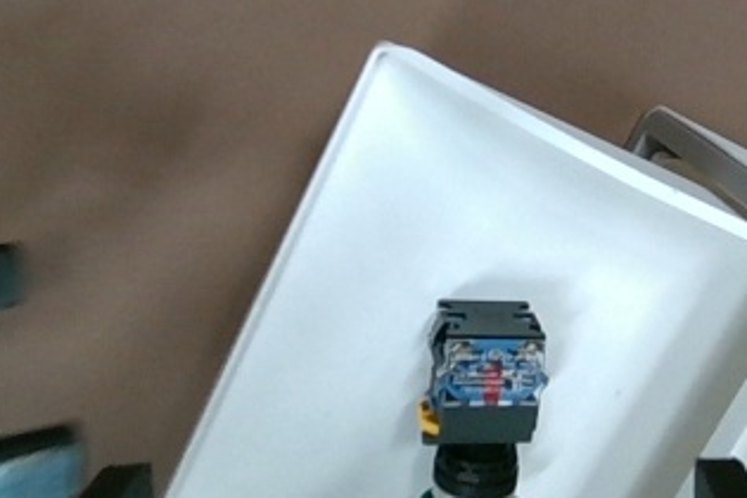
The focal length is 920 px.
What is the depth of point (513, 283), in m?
0.319
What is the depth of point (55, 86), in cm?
35.2
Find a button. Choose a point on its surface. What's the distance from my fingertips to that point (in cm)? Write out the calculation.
Where the fingertips would meet: at (424, 477), depth ≈ 16.4 cm
Button: at (487, 413), depth ≈ 30.1 cm
Ahead = object depth - fingertip depth = 30.1 - 16.4 = 13.7 cm
Right of the fingertips ≈ 1.2 cm
Down from the fingertips ≈ 2.9 cm
Total distance = √(ahead² + right² + down²) = √(13.7² + 1.2² + 2.9²) = 14.1 cm
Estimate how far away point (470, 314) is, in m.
0.309
